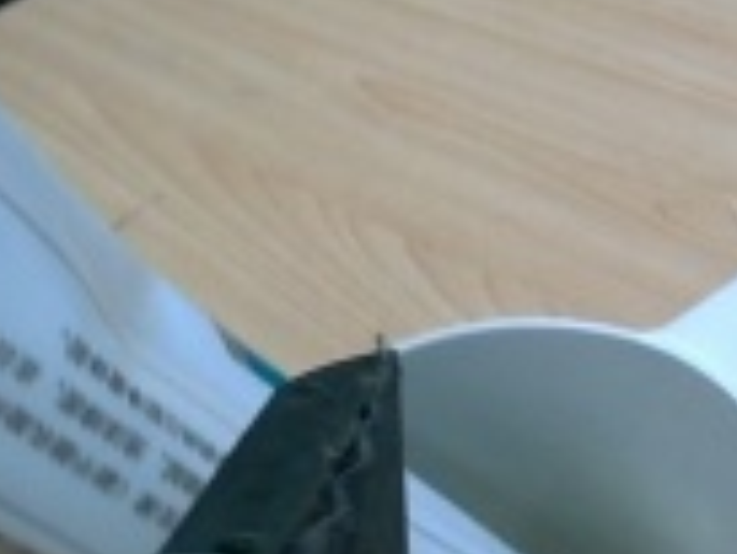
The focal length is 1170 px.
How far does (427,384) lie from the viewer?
0.174 m

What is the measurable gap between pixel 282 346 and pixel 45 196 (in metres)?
0.200

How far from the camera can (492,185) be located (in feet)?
1.172

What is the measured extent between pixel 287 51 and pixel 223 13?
0.044 m

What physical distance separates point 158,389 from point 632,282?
8.36 inches

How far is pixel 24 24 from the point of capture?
0.485m

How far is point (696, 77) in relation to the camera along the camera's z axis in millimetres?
382

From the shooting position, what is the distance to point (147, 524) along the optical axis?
12.3cm

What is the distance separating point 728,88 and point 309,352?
0.541 feet

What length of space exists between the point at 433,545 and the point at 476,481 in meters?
0.036

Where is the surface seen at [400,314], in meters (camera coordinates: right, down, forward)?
(0.010, 0.010, 0.323)

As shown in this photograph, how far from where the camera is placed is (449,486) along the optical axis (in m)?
0.184

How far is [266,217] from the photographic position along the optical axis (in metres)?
0.366

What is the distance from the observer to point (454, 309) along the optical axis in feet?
1.050

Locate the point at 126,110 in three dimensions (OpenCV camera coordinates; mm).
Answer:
(-79, -56, 426)

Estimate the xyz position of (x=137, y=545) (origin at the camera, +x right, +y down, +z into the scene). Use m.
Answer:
(-0.022, 0.027, 0.122)

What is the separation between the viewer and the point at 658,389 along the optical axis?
0.163 metres

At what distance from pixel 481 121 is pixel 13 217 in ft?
0.912
